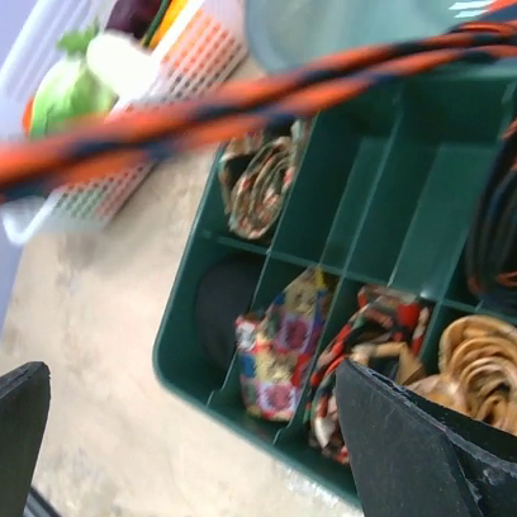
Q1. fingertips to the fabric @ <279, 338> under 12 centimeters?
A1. no

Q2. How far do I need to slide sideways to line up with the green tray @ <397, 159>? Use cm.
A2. right 12.5 centimeters

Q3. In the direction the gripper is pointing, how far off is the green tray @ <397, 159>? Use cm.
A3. approx. 18.5 centimeters

